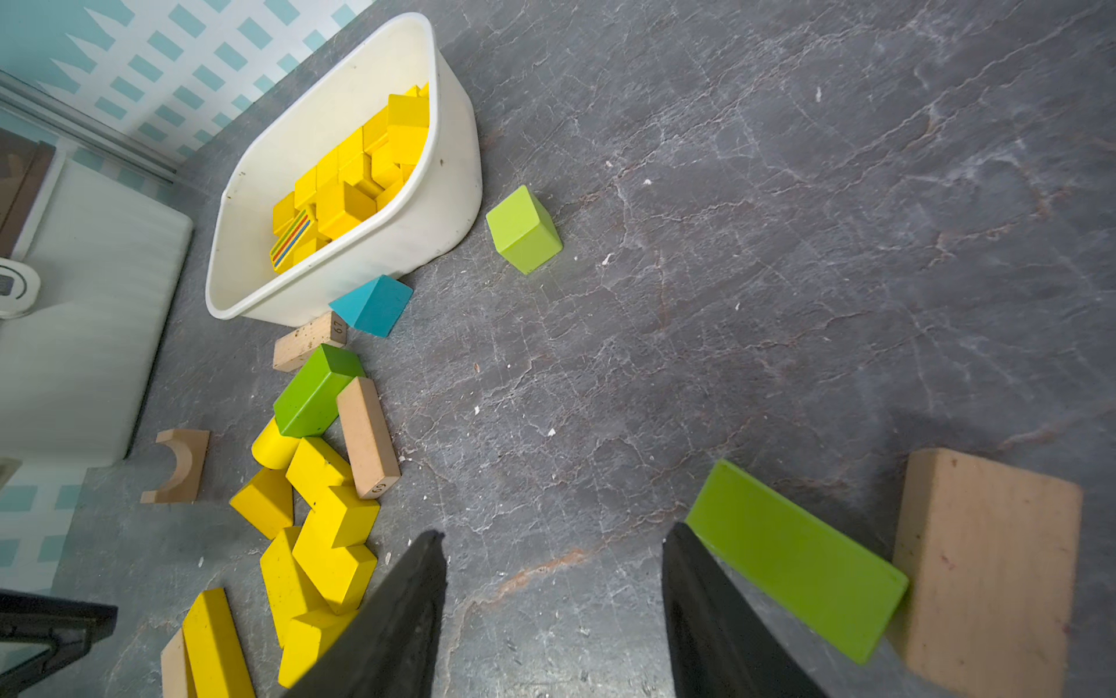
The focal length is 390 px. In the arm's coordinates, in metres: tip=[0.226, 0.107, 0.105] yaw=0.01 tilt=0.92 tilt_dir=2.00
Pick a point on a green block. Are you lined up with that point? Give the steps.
Green block: pixel (811, 568)
Going straight down, the gripper lands at: (653, 530)
Offset right in the image ~ 0.057 m
Offset up in the image ~ -0.006 m
Image right, in the arm's axes = (cos(yaw), sin(yaw)) = (cos(0.01), sin(0.01)) = (1.000, 0.010)
Image up, in the arm's axes = (-sin(yaw), cos(yaw)) = (-0.010, 1.000)
Move = offset right * image right + offset up * image up = 0.057 * (1.000, 0.010) + (-0.006) * (-0.010, 1.000) = (0.057, -0.005) m
Goal = tip + move = (0.226, 0.107) + (0.057, -0.005) = (0.283, 0.102) m
Length of the move = sqrt(0.057**2 + (-0.005)**2) = 0.057 m
Lined up (within 0.02 m)? 0.057 >= 0.02, so no
